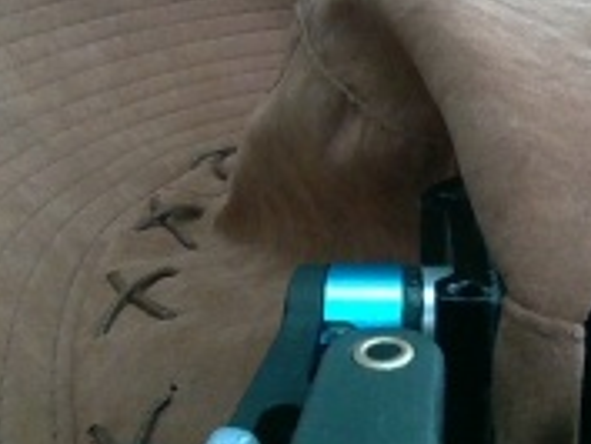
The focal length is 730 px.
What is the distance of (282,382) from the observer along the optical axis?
77mm

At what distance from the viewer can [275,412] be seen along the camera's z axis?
7.4cm

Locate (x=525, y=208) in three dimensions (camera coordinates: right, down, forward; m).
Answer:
(0.026, -0.002, 0.080)

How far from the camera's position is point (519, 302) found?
7.7 centimetres

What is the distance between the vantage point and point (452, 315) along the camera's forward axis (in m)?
0.084

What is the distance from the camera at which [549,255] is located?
0.077 meters

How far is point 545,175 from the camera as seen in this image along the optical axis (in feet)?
0.268

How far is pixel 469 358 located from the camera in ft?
0.278

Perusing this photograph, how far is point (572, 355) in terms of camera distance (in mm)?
76

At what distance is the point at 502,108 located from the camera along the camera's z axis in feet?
0.283
